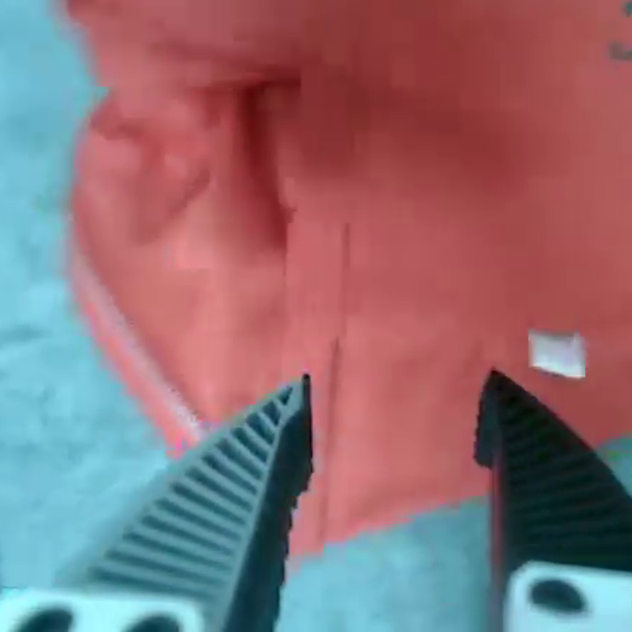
A grasp on the small white tag requires a jaw opening of about 17 mm.
